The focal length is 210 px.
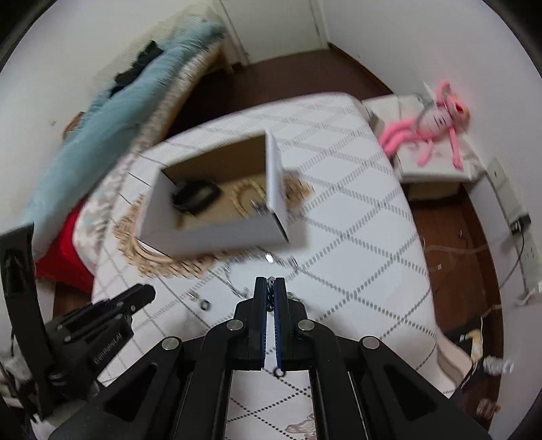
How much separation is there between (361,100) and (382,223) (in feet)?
3.825

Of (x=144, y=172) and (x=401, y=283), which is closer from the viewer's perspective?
(x=401, y=283)

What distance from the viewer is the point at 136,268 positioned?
296 millimetres

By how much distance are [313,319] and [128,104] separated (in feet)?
2.541

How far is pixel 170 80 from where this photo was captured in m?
0.687

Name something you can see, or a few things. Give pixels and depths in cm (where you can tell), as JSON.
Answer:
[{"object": "pink plush toy", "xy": [433, 125], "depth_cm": 46.5}, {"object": "small black ring", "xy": [204, 305]}]

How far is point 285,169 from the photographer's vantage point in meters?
0.293

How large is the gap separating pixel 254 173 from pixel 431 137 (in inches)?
26.20

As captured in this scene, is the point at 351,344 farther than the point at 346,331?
No

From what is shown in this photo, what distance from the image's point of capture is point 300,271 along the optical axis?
22.4 centimetres

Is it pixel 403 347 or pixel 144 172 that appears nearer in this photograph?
pixel 403 347

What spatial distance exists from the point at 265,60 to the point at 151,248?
2.259 metres

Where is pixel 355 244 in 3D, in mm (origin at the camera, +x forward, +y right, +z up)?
(218, 95, -16)

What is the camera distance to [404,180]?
0.509 metres

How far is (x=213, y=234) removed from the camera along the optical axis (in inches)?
8.58

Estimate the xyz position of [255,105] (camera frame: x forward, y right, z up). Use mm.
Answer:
(1215, -94, 834)

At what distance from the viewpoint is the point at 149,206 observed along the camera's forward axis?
9.88 inches

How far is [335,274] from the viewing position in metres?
0.211
